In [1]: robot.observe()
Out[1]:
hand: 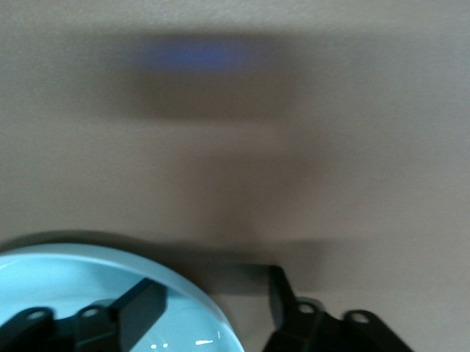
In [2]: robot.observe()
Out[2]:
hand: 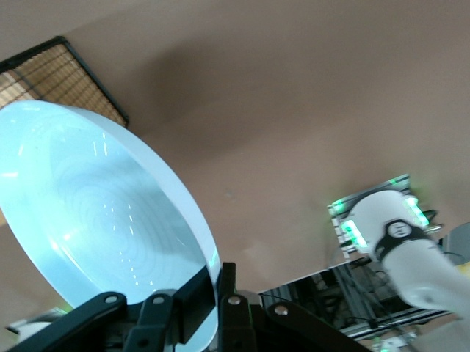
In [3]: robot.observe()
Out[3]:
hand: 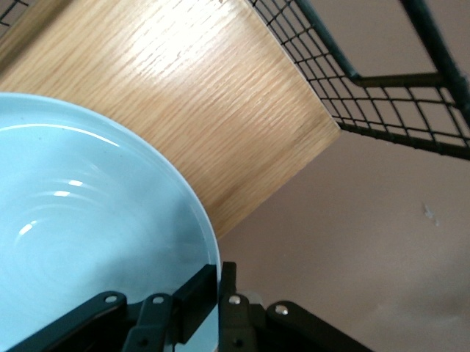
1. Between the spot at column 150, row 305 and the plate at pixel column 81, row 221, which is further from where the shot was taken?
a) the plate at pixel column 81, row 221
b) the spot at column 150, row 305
a
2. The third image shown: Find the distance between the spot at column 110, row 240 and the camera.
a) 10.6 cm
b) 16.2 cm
b
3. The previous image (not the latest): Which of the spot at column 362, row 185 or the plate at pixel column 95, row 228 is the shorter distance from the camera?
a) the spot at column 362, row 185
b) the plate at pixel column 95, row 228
b
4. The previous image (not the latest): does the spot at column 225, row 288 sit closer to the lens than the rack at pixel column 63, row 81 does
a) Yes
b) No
a
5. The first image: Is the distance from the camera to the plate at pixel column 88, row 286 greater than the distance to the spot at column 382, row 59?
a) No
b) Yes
b
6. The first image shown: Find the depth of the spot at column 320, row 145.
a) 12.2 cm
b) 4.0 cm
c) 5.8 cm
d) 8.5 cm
a
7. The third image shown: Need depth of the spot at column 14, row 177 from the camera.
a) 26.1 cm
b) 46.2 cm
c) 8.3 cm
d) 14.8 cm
d
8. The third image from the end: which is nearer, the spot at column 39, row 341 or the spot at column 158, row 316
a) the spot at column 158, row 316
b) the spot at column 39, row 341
b
